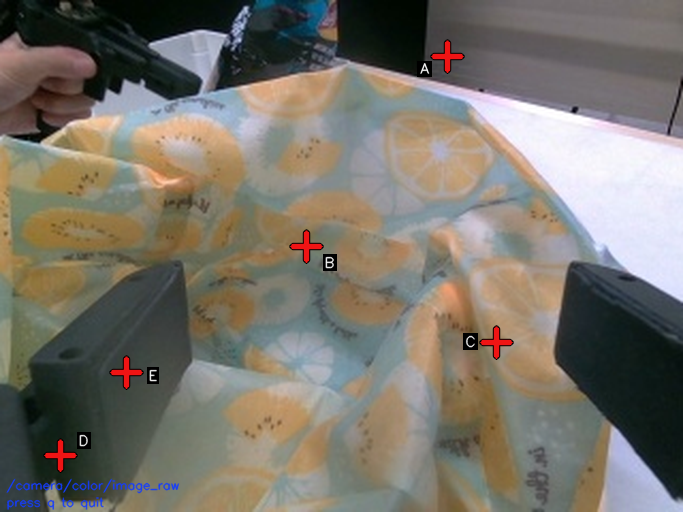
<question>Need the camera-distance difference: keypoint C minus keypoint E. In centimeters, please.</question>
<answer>6.4</answer>
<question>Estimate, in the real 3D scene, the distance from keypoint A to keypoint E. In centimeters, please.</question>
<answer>176.0</answer>
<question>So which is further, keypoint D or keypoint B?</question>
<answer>keypoint B</answer>
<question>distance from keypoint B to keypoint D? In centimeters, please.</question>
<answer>16.0</answer>
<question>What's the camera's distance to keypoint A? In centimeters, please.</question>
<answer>162.7</answer>
